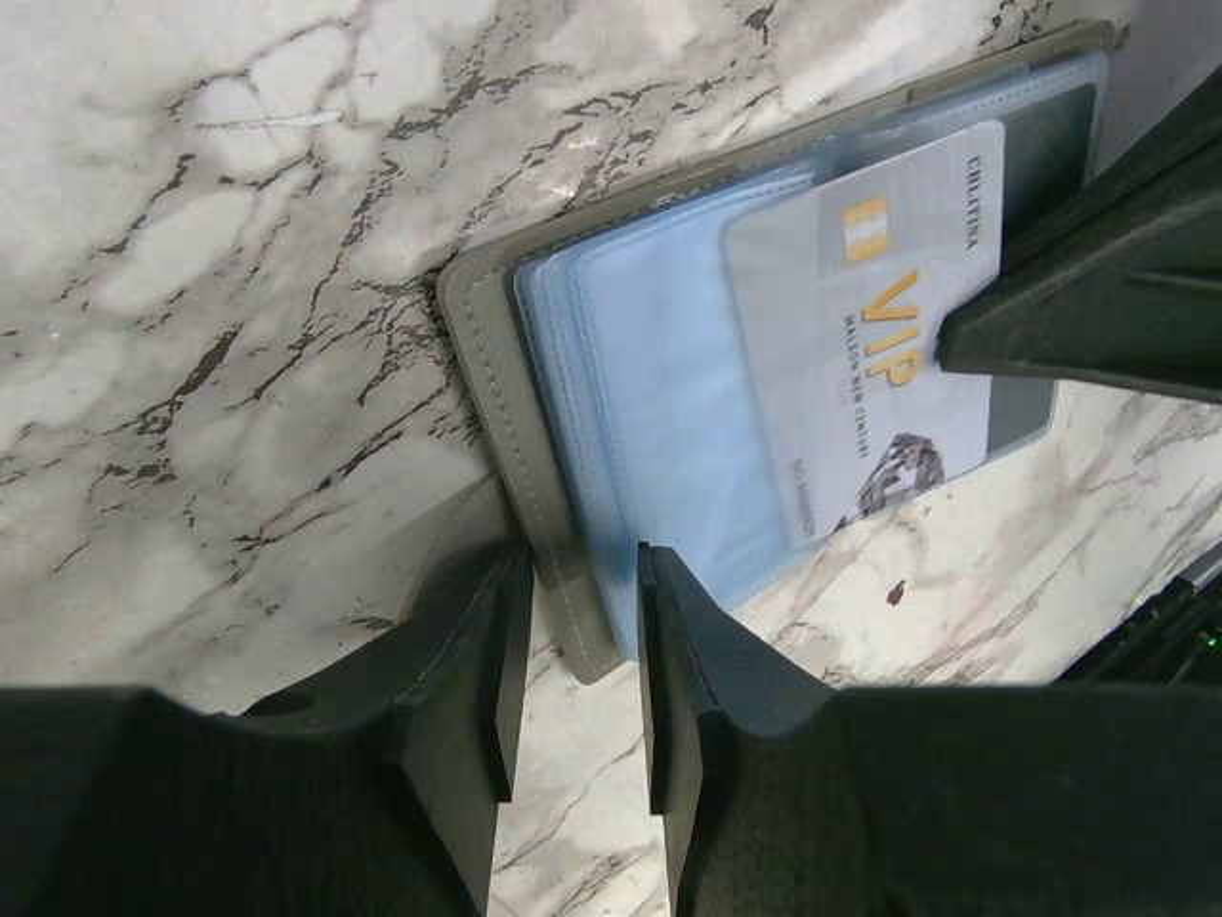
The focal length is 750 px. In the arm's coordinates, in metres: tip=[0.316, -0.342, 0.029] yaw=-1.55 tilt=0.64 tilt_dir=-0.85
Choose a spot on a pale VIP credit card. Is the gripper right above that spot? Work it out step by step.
Pale VIP credit card: pixel (869, 325)
Where the gripper would land: (573, 551)
Gap right in the image ≈ 0.063 m
Gap up in the image ≈ 0.042 m
Image right, in the arm's axes = (cos(yaw), sin(yaw)) = (cos(-1.55), sin(-1.55)) = (0.021, -1.000)
Image up, in the arm's axes = (-sin(yaw), cos(yaw)) = (1.000, 0.021)
Move = gap right × image right + gap up × image up = 0.063 × (0.021, -1.000) + 0.042 × (1.000, 0.021) = (0.043, -0.062) m
Goal = tip + move = (0.316, -0.342) + (0.043, -0.062) = (0.359, -0.404) m
Distance to move = √(0.043² + (-0.062)²) = 0.075 m
Lined up (within 0.02 m)? 0.075 ≥ 0.02, so no
